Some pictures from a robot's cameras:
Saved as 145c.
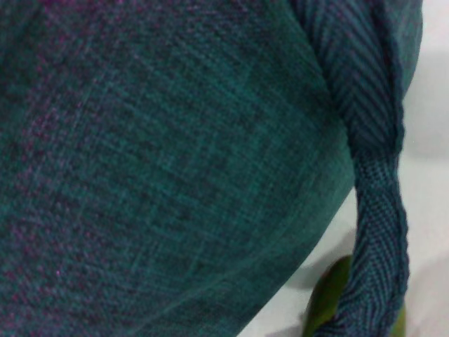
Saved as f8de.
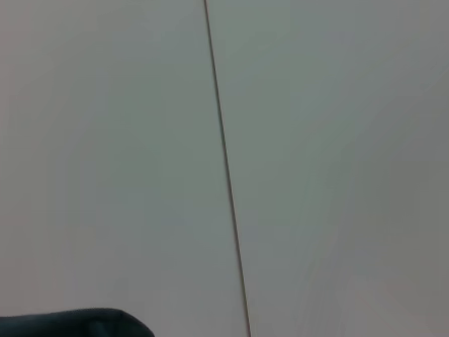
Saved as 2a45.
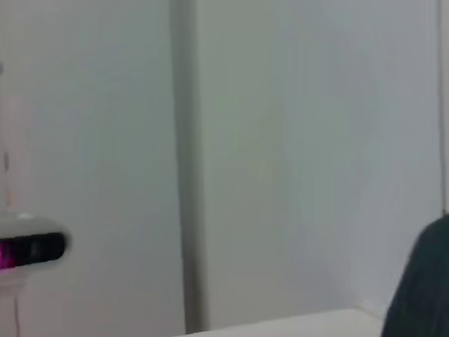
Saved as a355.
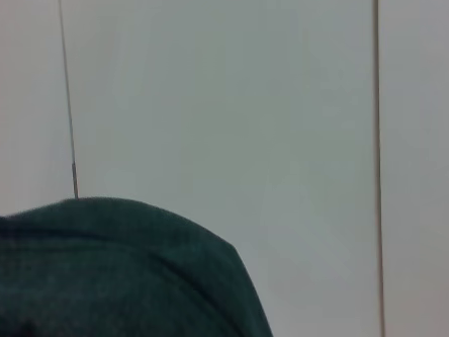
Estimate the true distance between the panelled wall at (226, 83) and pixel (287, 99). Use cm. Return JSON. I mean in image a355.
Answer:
{"result_cm": 6.2}
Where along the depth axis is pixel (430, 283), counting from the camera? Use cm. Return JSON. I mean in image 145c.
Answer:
{"result_cm": 23.1}
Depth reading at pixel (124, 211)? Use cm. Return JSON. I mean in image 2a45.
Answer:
{"result_cm": 127.1}
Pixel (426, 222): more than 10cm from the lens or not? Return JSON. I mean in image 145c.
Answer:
{"result": true}
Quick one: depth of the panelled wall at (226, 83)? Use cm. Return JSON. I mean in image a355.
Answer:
{"result_cm": 50.5}
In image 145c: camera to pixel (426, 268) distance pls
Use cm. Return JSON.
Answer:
{"result_cm": 23.0}
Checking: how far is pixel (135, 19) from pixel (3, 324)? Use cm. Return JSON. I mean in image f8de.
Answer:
{"result_cm": 44.4}
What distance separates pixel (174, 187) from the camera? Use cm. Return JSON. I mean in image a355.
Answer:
{"result_cm": 57.1}
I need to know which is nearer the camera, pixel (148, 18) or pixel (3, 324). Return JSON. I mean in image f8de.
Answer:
{"result": "pixel (3, 324)"}
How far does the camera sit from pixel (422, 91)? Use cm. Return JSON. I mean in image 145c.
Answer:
{"result_cm": 22.4}
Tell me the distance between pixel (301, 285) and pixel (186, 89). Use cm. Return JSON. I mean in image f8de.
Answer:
{"result_cm": 24.1}
